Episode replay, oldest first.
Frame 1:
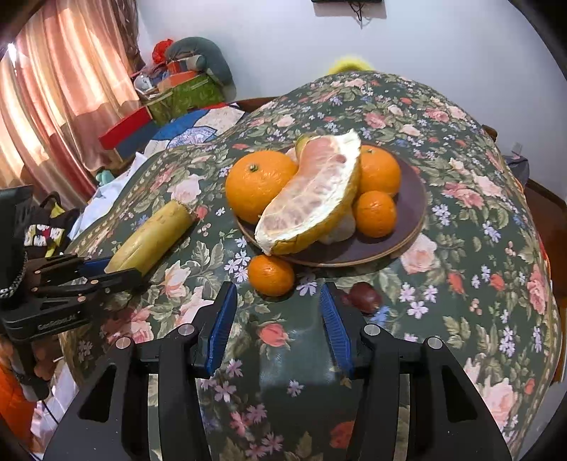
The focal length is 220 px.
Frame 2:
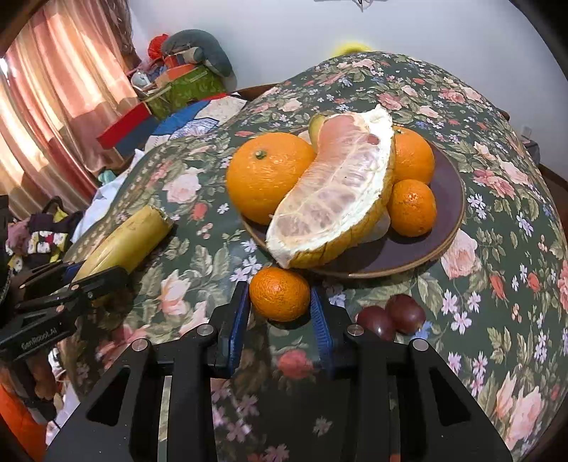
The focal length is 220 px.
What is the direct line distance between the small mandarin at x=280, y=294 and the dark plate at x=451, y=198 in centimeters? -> 14.4 cm
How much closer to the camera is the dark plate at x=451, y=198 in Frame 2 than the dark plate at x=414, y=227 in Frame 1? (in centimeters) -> 2.5 cm
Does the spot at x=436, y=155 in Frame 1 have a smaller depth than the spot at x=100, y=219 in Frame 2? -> yes
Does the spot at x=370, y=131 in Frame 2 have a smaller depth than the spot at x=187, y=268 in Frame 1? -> yes
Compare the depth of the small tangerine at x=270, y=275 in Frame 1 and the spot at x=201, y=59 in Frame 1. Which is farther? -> the spot at x=201, y=59 in Frame 1
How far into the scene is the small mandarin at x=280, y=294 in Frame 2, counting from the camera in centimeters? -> 10.4 cm
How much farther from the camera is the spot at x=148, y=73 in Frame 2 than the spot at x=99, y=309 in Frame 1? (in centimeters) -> 98.4 cm
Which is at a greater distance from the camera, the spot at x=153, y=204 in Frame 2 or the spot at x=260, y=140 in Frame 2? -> the spot at x=153, y=204 in Frame 2
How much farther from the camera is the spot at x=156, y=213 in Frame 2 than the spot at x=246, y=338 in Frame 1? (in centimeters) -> 3.4 cm
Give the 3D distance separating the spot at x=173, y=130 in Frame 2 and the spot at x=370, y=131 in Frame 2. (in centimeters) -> 91.1 cm
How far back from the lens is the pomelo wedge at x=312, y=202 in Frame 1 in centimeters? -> 13.5 cm
